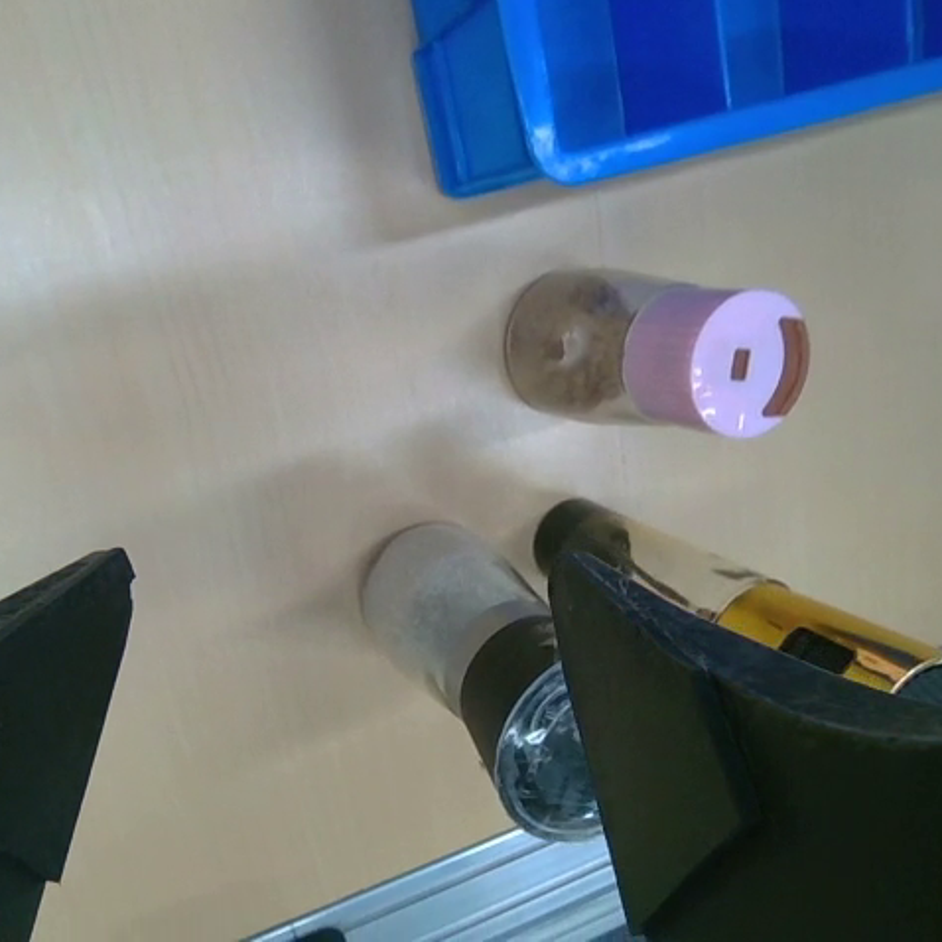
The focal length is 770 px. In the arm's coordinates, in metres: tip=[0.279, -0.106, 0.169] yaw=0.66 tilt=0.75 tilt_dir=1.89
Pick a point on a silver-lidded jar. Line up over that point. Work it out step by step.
Silver-lidded jar: pixel (450, 611)
Spot straight below the gripper: (234, 448)
Error right in the image ≈ 0.065 m
Error up in the image ≈ -0.052 m
Image right, in the arm's axes = (cos(yaw), sin(yaw)) = (cos(0.66), sin(0.66)) = (0.790, 0.613)
Image up, in the arm's axes = (-sin(yaw), cos(yaw)) = (-0.613, 0.790)
Move = error right * image right + error up * image up = 0.065 * (0.790, 0.613) + (-0.052) * (-0.613, 0.790) = (0.083, -0.001) m
Goal = tip + move = (0.279, -0.106) + (0.083, -0.001) = (0.362, -0.107) m
Distance to move = sqrt(0.083^2 + (-0.001)^2) = 0.083 m
Lined up to begin with (within 0.02 m)? 0.083 >= 0.02, so no
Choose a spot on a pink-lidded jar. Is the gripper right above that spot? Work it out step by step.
Pink-lidded jar: pixel (607, 345)
Spot straight below the gripper: (234, 448)
Error right in the image ≈ 0.121 m
Error up in the image ≈ 0.039 m
Image right, in the arm's axes = (cos(yaw), sin(yaw)) = (cos(0.66), sin(0.66)) = (0.790, 0.613)
Image up, in the arm's axes = (-sin(yaw), cos(yaw)) = (-0.613, 0.790)
Move = error right * image right + error up * image up = 0.121 * (0.790, 0.613) + 0.039 * (-0.613, 0.790) = (0.072, 0.105) m
Goal = tip + move = (0.279, -0.106) + (0.072, 0.105) = (0.351, -0.001) m
Distance to move = sqrt(0.072^2 + 0.105^2) = 0.127 m
Lined up (within 0.02 m)? 0.127 >= 0.02, so no
